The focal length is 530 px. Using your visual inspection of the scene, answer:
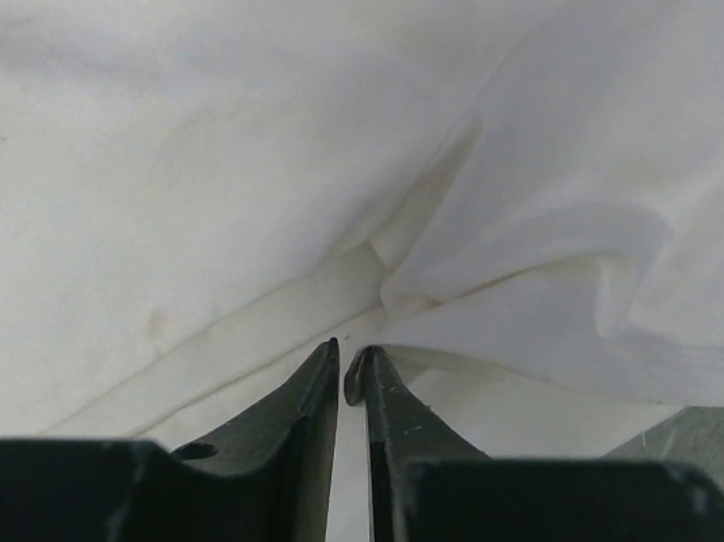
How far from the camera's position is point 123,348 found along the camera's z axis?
6.89 inches

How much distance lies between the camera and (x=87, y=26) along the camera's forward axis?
0.504ft

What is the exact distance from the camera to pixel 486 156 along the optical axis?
0.170 m

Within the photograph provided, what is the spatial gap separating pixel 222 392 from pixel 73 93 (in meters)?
0.104

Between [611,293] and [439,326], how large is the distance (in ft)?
0.228

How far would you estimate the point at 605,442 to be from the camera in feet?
0.699

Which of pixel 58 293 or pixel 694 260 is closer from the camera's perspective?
pixel 58 293

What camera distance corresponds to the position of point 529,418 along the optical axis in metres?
0.206

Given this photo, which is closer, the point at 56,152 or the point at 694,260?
the point at 56,152

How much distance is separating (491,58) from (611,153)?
52 mm

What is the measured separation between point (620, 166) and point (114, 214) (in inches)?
6.63

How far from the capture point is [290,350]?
0.184m

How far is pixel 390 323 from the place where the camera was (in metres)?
0.184

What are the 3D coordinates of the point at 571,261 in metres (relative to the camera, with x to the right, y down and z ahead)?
(0.070, -0.003, 0.175)

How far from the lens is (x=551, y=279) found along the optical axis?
173 millimetres

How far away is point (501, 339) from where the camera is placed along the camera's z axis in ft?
0.541

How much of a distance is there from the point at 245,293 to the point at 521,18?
0.415 feet

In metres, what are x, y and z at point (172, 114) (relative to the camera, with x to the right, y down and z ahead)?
(-0.057, -0.047, 0.162)

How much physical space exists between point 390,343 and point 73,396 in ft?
0.353

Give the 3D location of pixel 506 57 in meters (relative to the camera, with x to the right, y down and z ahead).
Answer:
(0.047, -0.069, 0.173)

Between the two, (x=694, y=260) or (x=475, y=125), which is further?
(x=694, y=260)
